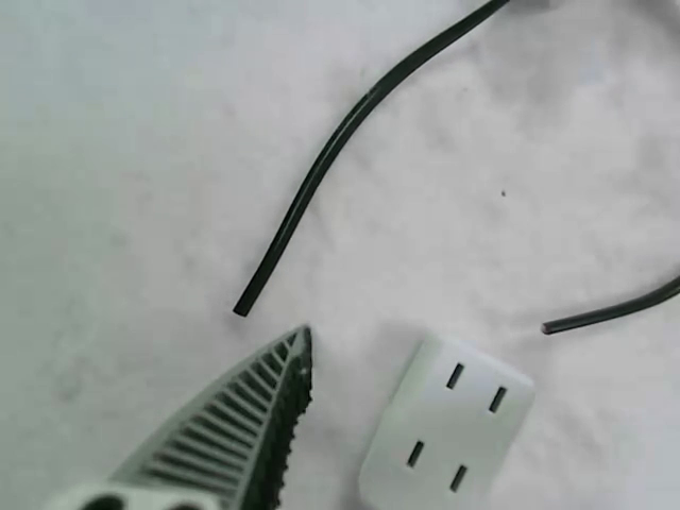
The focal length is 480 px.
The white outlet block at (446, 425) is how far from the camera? 13.4 cm.
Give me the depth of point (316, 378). 13.6 cm.
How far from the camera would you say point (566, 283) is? 13.4 cm.
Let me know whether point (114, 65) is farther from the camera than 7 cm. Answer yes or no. Yes.
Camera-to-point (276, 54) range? 13.5 cm.
